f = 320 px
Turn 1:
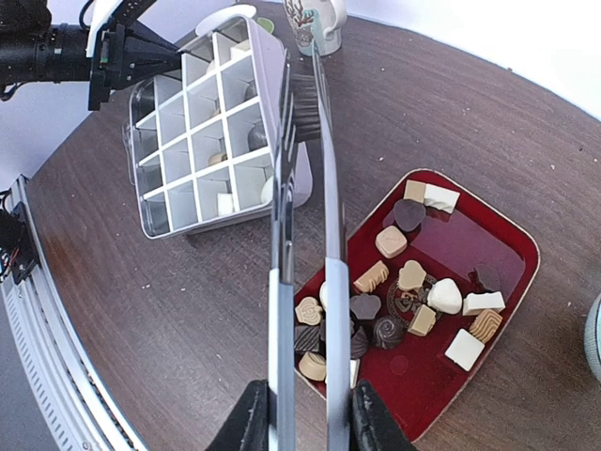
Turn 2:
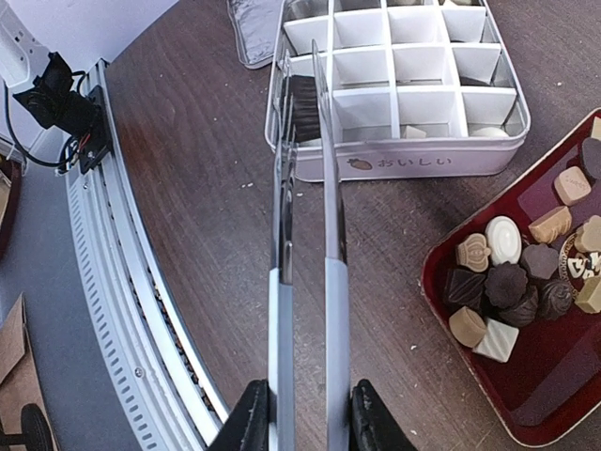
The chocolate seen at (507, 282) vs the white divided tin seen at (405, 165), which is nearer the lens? chocolate
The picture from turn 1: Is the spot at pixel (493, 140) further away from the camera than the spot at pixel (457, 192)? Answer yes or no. Yes.
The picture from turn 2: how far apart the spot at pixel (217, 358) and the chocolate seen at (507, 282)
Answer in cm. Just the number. 23.2
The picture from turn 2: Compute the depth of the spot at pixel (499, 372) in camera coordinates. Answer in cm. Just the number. 17.4
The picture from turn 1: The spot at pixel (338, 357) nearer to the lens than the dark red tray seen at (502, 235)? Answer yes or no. Yes.
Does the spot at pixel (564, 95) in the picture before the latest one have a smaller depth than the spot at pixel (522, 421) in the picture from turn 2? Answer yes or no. No.
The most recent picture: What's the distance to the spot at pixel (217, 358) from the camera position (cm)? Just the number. 25.0
